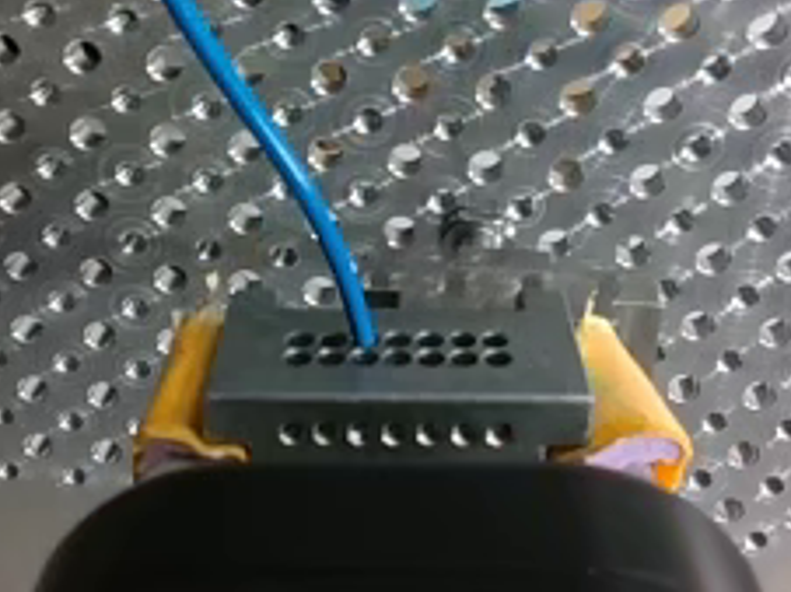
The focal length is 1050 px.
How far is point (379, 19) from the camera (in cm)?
24.8
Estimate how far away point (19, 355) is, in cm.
29.6
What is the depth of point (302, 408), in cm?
11.2
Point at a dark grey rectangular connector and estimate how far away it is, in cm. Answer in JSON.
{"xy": [467, 390], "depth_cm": 11.2}
